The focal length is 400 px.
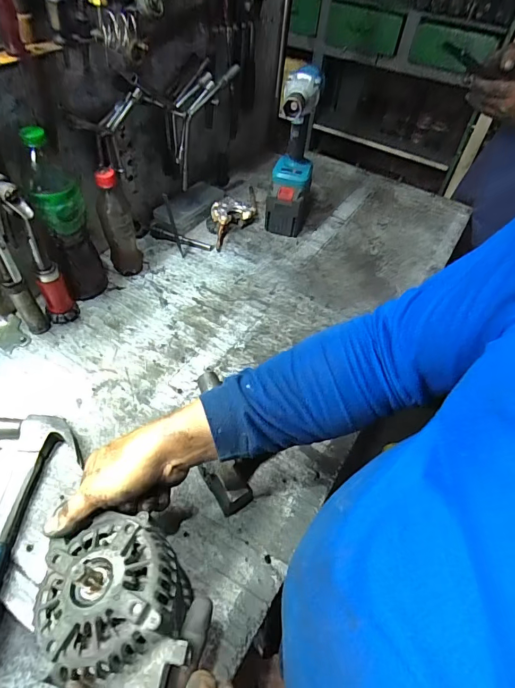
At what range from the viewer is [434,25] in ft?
4.290

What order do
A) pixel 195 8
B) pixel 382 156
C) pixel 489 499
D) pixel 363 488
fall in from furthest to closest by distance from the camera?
1. pixel 382 156
2. pixel 195 8
3. pixel 363 488
4. pixel 489 499

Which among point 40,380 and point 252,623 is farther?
point 40,380

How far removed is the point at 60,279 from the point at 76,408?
20.7 centimetres

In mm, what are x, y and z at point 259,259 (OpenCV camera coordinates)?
(5, -171, 801)

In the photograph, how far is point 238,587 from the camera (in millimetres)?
442

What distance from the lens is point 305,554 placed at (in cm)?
31.6

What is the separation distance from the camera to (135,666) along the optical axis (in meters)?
0.294

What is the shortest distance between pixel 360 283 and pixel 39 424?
1.932 ft

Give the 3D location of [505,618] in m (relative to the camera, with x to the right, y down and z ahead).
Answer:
(0.112, 0.124, 0.179)

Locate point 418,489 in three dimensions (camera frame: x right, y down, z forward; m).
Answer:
(0.109, 0.099, 0.271)

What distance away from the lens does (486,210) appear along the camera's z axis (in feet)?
2.975

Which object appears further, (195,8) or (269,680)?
(195,8)

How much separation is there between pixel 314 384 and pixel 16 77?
1.724 ft

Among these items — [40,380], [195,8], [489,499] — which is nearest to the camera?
[489,499]

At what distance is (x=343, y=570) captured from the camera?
0.885 feet

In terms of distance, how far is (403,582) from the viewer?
234 mm

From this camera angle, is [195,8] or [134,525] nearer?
[134,525]

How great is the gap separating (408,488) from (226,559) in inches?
10.66

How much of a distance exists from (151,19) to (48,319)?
473 millimetres

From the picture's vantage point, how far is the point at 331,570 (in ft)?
0.912

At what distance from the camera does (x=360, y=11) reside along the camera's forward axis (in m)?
1.392

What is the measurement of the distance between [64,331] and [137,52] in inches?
17.75
